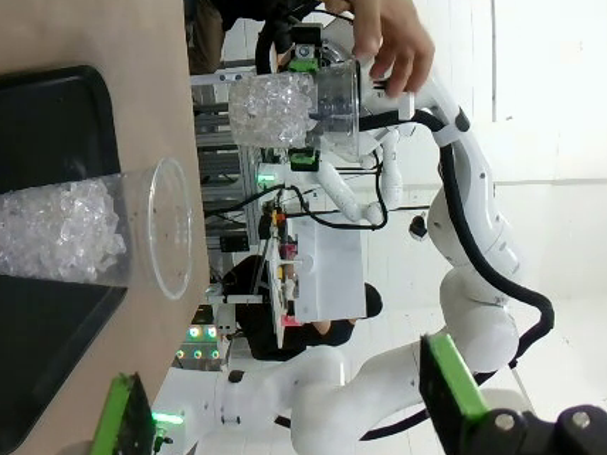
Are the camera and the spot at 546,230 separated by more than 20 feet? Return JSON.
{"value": false}
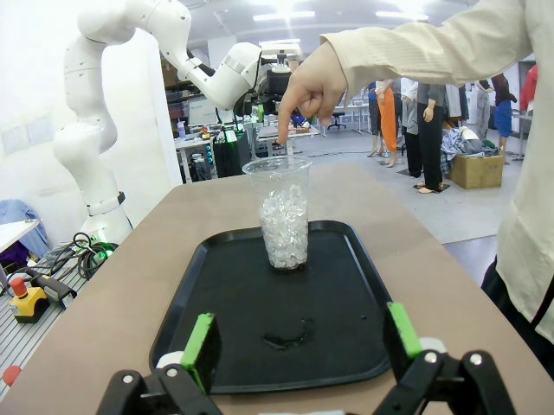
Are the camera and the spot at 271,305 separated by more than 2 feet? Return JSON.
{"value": false}
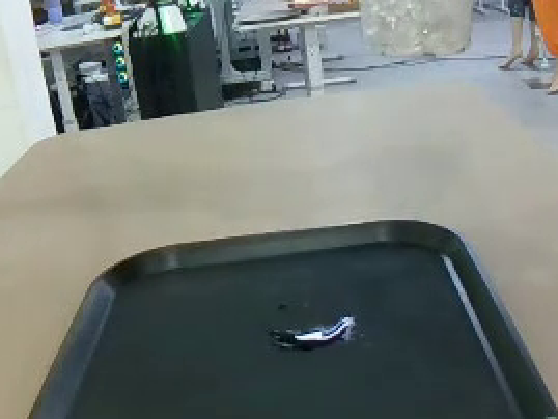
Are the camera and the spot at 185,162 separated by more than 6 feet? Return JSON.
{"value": false}
